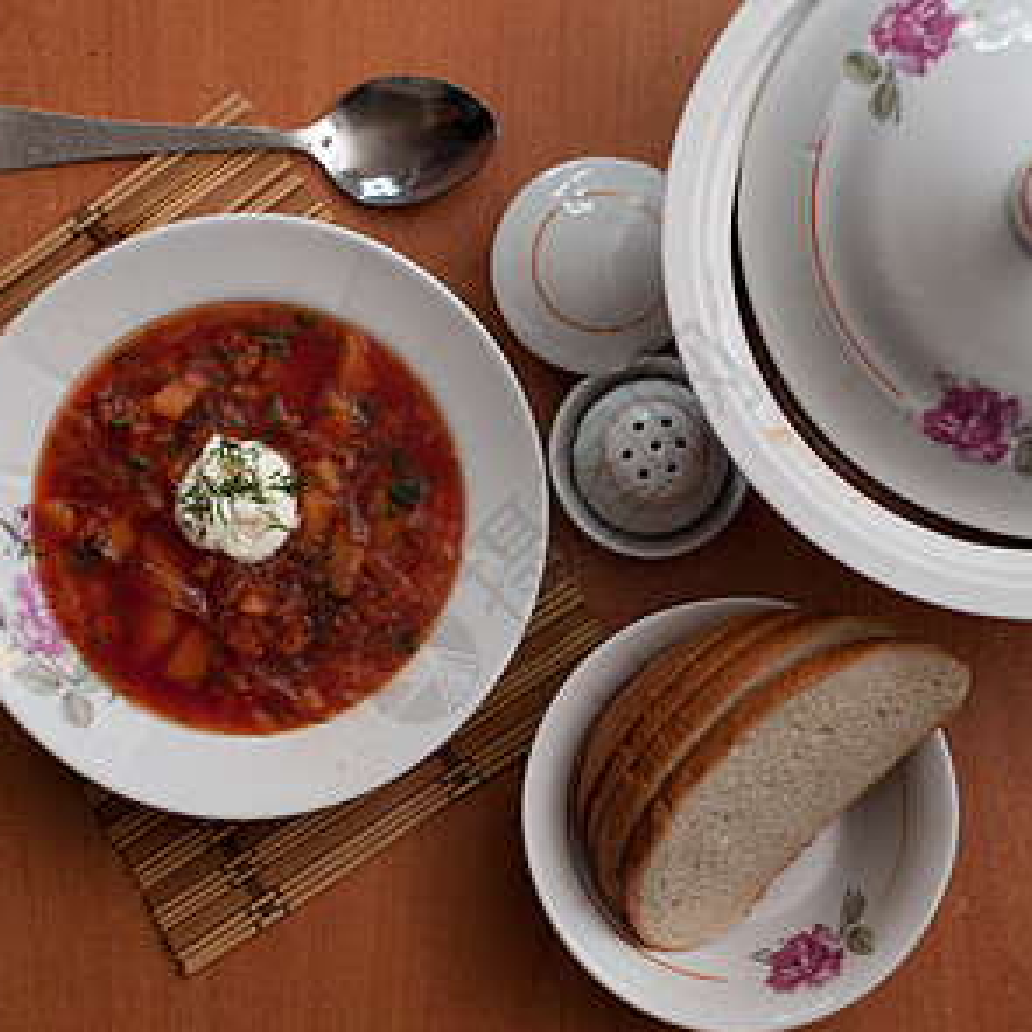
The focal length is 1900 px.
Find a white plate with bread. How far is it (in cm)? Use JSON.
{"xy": [746, 809], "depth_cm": 65.7}
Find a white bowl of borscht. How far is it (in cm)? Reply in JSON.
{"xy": [243, 519], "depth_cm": 64.6}
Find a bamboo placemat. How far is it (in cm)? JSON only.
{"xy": [159, 844], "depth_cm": 68.6}
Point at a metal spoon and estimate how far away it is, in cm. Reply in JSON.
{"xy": [344, 141], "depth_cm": 68.4}
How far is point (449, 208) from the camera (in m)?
0.69
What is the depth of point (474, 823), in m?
0.69
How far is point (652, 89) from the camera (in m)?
0.69
